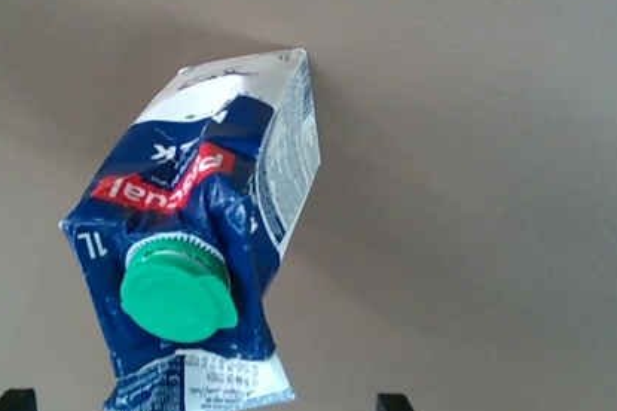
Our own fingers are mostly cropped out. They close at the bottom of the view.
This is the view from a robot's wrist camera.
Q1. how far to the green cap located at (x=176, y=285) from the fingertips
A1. Approx. 3.7 centimeters

